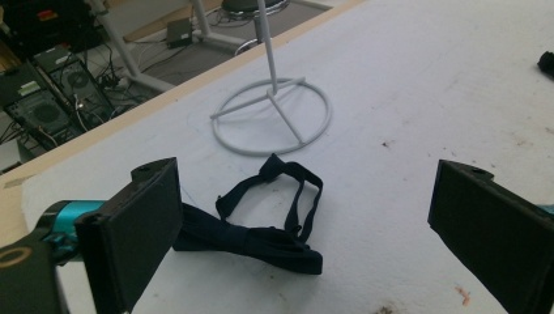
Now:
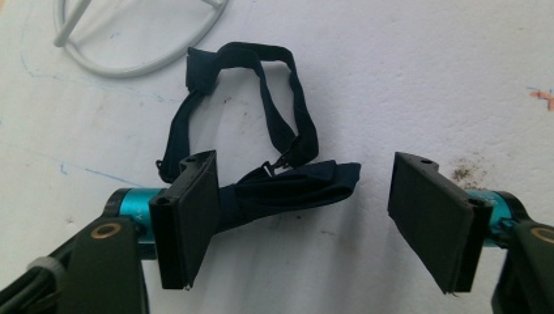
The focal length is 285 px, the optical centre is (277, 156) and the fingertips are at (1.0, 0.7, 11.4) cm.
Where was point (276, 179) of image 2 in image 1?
[273, 230]
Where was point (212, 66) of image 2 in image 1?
[278, 168]
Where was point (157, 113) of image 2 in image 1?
[234, 175]
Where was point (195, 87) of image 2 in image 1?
[262, 173]
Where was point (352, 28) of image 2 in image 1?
[367, 192]
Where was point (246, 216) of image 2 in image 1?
[244, 247]
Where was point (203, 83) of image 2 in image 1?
[268, 174]
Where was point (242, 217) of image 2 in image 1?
[241, 247]
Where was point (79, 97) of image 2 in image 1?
[201, 145]
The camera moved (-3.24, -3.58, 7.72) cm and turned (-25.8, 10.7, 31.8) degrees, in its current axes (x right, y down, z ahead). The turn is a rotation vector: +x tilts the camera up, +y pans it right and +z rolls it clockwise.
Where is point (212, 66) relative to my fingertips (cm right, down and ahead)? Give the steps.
Match in image 1: (278, 168)
Lens distortion: small
Without the rotation = (278, 168) rotated by (25.8, -10.7, -31.8) degrees = (193, 52)
Disparity in x = 193 - 212 = -19 px
Pixels from centre = 193 - 277 = -84 px
Depth = (focal length * move right - pixels from centre * move ahead) / disparity = (285 * (-3.24) - (-84) * 7.72) / (-19) = (-923.4 - (-648.48)) / (-19) = -274.92 / (-19) = 14.5 cm
Right of the camera = (x - centre x) * depth / focal length = (212 - 277) * 14.5 / 285 = -3.3 cm
Down from the camera = (y - centre y) * depth / focal length = (66 - 156) * 14.5 / 285 = -4.6 cm
Offset = (right, down, depth) - fingertips = (-3.3, -4.6, 14.5) - (1.0, 0.7, 11.4) = (-4.3, -5.3, 3.1) cm
Between the fingers? no
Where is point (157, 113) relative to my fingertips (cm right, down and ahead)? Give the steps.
Match in image 1: (234, 175)
Lens distortion: small
Without the rotation = (234, 175) rotated by (25.8, -10.7, -31.8) degrees = (156, 85)
Disparity in y = 85 - 113 = -28 px
Pixels from centre = 85 - 156 = -71 px
Depth = (focal length * move down - pixels from centre * move ahead) / disparity = (285 * (-3.58) - (-71) * 7.72) / (-28) = (-1020.3 - (-548.12)) / (-28) = -472.18 / (-28) = 16.9 cm
Right of the camera = (x - centre x) * depth / focal length = (157 - 277) * 16.9 / 285 = -7.1 cm
Down from the camera = (y - centre y) * depth / focal length = (113 - 156) * 16.9 / 285 = -2.5 cm
Offset = (right, down, depth) - fingertips = (-7.1, -2.5, 16.9) - (1.0, 0.7, 11.4) = (-8.1, -3.2, 5.5) cm
Between the fingers? no
